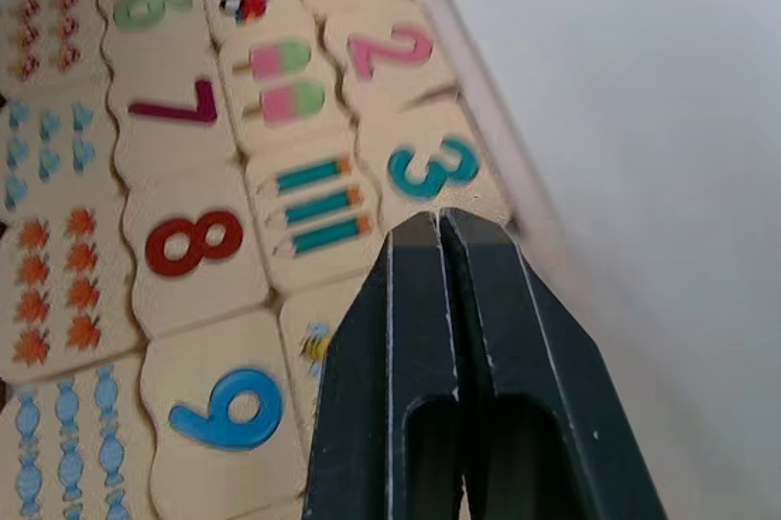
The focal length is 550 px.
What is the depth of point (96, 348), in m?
0.111
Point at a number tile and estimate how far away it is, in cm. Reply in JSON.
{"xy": [216, 389], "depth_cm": 10.6}
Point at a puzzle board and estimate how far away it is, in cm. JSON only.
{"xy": [260, 102], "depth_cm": 13.6}
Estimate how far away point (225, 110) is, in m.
0.135
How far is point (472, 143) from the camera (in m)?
0.131
